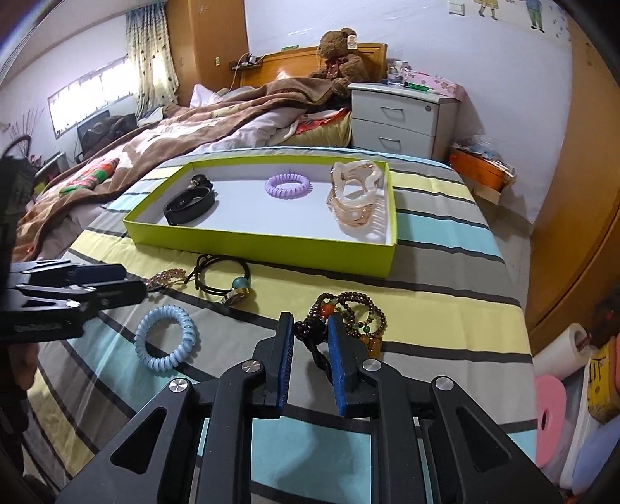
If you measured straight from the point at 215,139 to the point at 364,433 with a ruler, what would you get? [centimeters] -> It's about 82.6 cm.
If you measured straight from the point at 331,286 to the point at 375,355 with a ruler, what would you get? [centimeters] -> It's about 6.2 cm.
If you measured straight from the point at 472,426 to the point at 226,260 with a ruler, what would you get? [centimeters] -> It's about 20.1 cm.
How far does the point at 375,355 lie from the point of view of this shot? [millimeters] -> 129 mm from the camera.
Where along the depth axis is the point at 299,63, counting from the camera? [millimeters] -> 1297 mm from the camera.
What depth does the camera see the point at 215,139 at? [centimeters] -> Looks like 67.3 cm.
